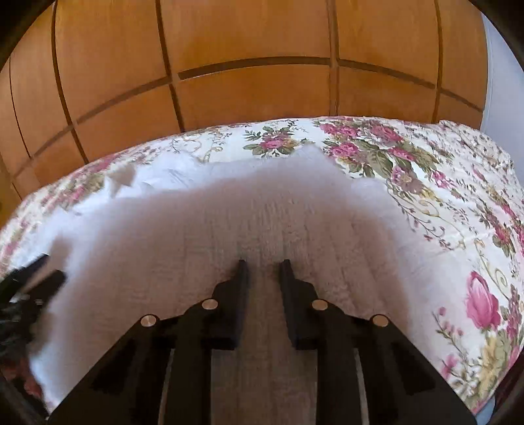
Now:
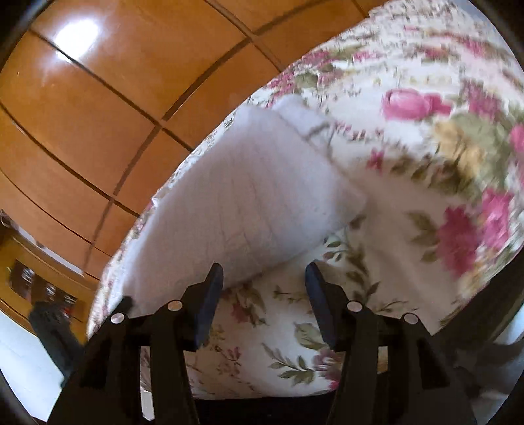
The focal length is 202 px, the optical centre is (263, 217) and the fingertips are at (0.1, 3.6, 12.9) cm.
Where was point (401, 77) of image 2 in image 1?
[480, 254]
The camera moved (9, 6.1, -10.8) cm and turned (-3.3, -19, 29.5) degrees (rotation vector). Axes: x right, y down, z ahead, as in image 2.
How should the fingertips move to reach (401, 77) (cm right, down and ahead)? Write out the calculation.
Match in image 1: (480, 254)
Lens distortion: too large to triangulate
Estimated depth ≈ 13.8 cm
Right of the camera ≈ 15.1 cm
Down from the camera ≈ -15.3 cm
From the fingertips = (right, down, depth) - fingertips = (15.1, -15.3, 13.8) - (0.1, 3.6, 12.9) = (15.0, -18.9, 0.9) cm
Would the fingertips close on that exact spot? no
